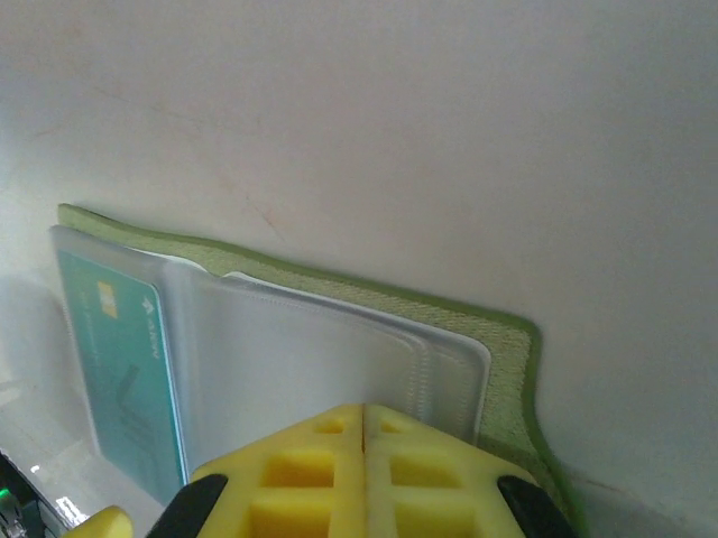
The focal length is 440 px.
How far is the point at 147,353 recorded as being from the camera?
0.415ft

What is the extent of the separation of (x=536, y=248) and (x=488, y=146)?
1.8 cm

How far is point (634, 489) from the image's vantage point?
7.4 centimetres

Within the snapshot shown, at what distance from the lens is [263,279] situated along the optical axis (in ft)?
0.354

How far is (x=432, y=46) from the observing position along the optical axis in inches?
2.80

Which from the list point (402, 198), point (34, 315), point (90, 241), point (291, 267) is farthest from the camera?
point (34, 315)

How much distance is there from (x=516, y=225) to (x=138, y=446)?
0.472ft

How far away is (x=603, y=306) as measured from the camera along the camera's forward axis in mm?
68

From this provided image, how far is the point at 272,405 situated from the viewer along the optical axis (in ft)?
0.384

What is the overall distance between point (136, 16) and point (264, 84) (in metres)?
0.045

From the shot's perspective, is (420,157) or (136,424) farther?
(136,424)

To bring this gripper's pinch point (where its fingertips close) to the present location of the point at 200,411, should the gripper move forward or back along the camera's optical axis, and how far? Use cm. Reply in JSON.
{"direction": "forward", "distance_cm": 3.9}

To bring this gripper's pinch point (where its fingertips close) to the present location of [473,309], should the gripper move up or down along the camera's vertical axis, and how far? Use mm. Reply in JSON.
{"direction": "up", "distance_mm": 26}

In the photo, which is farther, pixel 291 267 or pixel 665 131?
pixel 291 267

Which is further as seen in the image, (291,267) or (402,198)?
(291,267)

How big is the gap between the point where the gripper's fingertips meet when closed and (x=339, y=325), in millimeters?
22

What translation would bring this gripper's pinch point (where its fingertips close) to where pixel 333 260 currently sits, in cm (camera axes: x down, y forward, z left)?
(-3.5, 0.1, 0.6)

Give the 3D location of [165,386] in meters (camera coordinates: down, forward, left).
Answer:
(0.034, 0.127, 0.055)

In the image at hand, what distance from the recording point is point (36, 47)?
0.448ft

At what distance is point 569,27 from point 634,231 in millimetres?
30

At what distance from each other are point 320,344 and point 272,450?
0.033 metres

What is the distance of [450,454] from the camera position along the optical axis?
0.071m

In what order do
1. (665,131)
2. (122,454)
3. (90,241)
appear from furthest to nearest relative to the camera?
(122,454), (90,241), (665,131)

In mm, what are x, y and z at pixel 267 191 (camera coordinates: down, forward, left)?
(-18, 100, 20)

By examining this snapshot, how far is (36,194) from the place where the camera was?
0.166 meters

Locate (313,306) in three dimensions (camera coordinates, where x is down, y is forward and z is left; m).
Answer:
(0.009, 0.100, 0.010)

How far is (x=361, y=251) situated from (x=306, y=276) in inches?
0.63
